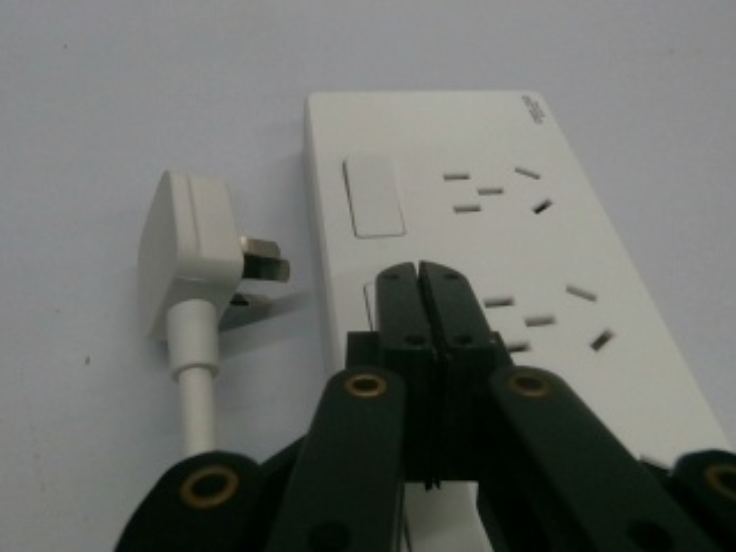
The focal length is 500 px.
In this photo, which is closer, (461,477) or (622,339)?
(461,477)

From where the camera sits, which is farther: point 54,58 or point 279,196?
point 54,58

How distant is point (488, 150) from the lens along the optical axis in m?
0.160

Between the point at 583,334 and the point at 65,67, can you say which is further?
the point at 65,67

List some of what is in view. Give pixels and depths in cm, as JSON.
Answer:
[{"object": "white power strip", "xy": [488, 256], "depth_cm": 13.5}, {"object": "white plug", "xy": [185, 256], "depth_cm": 11.2}]

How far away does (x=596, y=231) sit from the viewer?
0.144 m

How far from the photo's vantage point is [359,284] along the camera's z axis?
0.126 meters

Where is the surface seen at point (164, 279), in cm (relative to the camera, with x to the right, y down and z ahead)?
(-4.8, 0.1, 11.8)

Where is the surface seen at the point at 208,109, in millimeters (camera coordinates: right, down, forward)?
(-62, -65, 194)

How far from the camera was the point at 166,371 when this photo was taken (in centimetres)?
13.4

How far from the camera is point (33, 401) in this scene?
4.97 inches

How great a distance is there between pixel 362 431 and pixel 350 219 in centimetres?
8.4

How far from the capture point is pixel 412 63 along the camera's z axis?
225 mm

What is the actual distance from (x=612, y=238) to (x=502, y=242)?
0.033 metres

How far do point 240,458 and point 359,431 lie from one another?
0.015 m

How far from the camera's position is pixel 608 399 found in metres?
0.115

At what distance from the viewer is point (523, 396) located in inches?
2.70

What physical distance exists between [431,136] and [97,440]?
0.419ft
